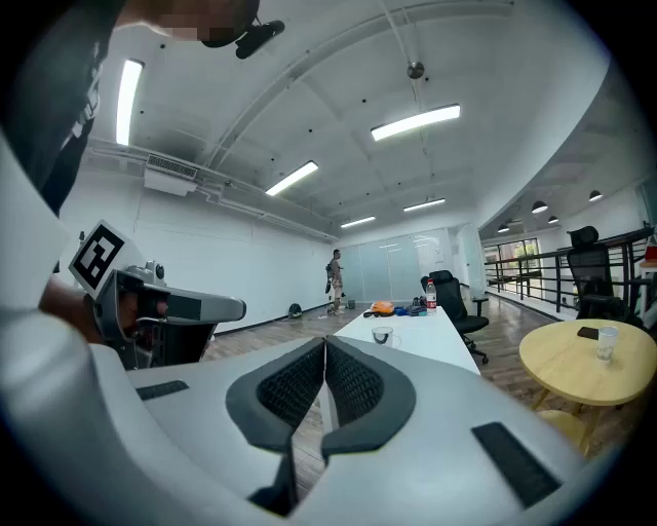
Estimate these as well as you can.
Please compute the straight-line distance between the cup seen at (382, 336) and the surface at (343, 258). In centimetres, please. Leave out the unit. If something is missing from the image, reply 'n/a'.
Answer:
582
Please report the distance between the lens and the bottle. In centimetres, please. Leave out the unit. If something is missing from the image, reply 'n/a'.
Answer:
89
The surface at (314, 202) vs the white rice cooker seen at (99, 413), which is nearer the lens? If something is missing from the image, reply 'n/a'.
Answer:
n/a
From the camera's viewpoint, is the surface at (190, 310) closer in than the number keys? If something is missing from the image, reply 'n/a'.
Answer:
n/a
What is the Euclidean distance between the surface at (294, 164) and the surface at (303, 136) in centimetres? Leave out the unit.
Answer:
85
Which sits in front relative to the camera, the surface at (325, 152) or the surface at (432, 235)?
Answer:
surface at (325, 152)
